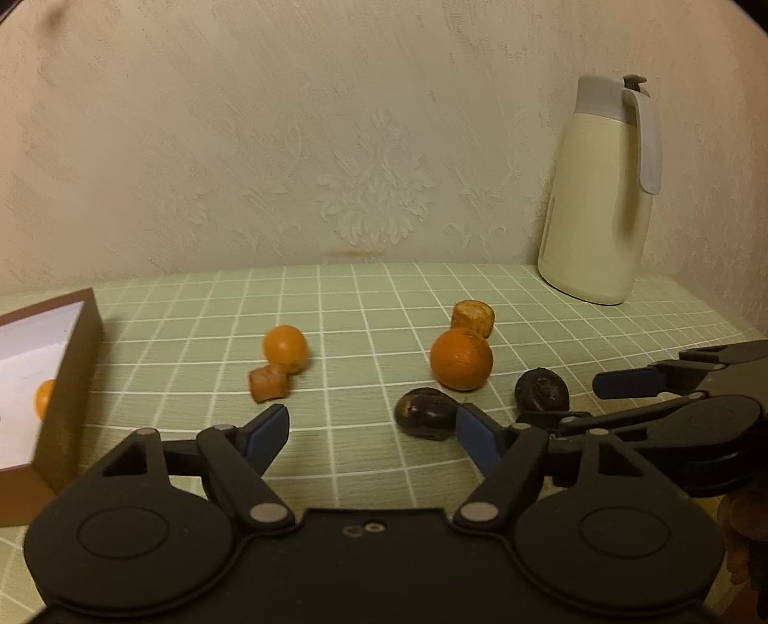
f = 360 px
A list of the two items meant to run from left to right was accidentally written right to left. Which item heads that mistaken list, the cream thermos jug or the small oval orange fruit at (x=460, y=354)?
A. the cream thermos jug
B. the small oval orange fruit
A
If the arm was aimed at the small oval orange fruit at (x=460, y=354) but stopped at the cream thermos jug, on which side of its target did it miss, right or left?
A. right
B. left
A
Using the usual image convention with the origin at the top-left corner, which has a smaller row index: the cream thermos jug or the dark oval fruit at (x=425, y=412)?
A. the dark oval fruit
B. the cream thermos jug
B
